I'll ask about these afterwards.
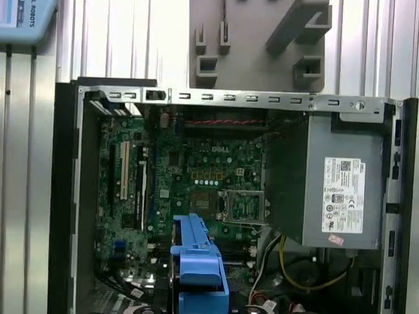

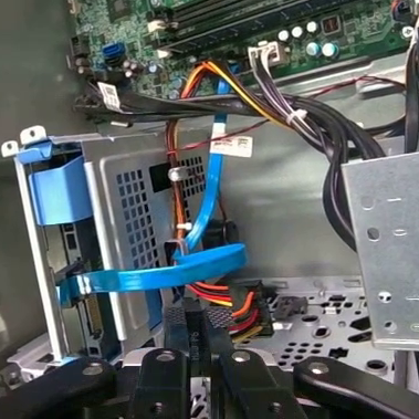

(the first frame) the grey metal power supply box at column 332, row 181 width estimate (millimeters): 150
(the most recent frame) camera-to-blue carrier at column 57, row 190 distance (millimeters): 208
